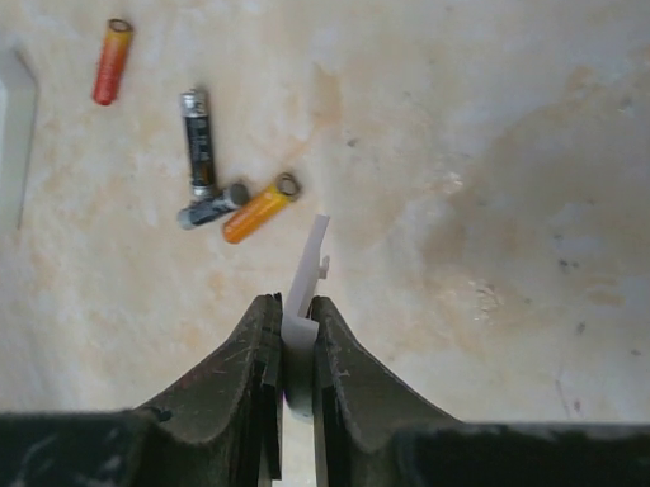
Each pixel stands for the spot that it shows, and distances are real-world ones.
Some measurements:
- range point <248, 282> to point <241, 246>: 1.6 cm
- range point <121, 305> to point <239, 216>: 15.7 cm
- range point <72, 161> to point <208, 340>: 13.8 cm
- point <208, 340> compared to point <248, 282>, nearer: point <248, 282>
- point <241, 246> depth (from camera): 23.2 cm
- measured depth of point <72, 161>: 31.5 cm
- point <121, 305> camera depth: 33.1 cm
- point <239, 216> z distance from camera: 21.2 cm
